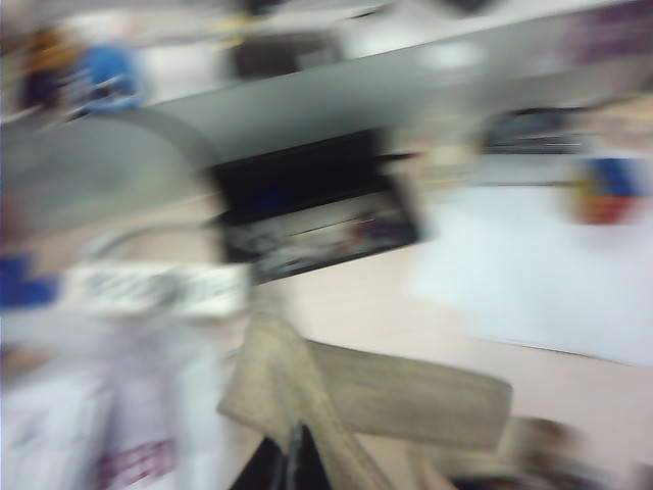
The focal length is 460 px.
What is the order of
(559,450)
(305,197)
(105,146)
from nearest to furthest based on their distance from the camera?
(559,450) < (105,146) < (305,197)

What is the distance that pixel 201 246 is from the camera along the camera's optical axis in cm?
59.3

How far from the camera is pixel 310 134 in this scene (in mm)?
585

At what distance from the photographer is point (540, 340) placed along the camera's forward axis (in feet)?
1.645

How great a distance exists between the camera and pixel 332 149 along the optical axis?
0.561 meters

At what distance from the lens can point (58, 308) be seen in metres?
0.519

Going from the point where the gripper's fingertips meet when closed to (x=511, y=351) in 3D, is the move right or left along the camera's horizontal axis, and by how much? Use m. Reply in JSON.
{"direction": "right", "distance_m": 0.198}

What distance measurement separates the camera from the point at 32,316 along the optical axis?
1.641 ft

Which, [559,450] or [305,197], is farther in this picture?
[305,197]

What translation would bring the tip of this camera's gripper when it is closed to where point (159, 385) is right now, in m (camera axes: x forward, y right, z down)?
(0.369, -0.166, 0.101)

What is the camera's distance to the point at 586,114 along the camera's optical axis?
2.213ft

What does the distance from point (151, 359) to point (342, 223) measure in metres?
0.275

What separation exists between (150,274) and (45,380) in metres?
0.143

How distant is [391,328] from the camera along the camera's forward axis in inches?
20.47

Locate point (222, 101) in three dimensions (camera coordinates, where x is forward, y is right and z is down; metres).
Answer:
(0.514, -0.124, -0.160)

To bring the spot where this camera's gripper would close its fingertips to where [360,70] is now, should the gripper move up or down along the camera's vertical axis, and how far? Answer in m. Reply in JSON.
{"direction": "up", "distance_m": 0.237}

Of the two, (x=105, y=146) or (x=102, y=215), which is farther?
(x=102, y=215)

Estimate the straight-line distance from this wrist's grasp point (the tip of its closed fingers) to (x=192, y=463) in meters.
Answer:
0.390

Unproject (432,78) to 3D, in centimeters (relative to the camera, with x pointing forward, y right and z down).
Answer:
(56.4, 11.7, -20.4)

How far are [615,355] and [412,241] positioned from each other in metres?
0.248

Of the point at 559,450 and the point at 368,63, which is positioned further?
the point at 368,63

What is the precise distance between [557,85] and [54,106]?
0.624m

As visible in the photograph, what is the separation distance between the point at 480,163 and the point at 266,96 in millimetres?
303

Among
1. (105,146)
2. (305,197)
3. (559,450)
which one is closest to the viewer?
(559,450)

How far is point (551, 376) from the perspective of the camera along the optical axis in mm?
480

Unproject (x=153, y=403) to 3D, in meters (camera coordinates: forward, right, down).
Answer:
(0.454, -0.177, 0.154)

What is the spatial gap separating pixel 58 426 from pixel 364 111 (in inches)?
18.21
